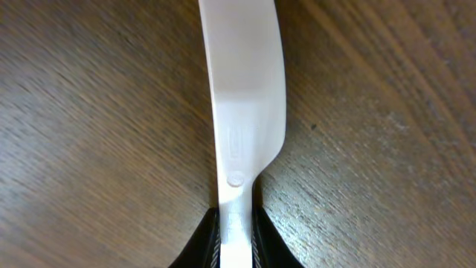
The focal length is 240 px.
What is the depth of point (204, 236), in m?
0.069
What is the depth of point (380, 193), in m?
0.090
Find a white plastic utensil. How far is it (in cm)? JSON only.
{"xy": [240, 26], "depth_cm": 6.0}
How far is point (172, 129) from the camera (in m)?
0.083
